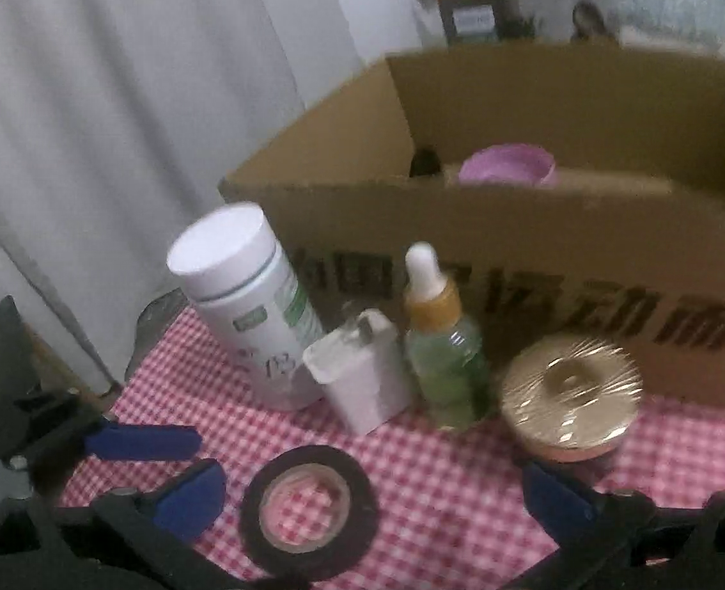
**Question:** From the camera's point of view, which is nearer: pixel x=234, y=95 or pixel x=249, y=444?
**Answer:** Pixel x=249, y=444

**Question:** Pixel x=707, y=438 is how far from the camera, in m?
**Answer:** 0.167 m

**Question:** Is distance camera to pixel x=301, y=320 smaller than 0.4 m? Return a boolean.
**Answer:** True

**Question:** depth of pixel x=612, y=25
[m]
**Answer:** 0.867 m

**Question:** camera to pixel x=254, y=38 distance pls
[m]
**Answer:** 1.198 m

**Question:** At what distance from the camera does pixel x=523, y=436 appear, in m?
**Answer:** 0.162 m

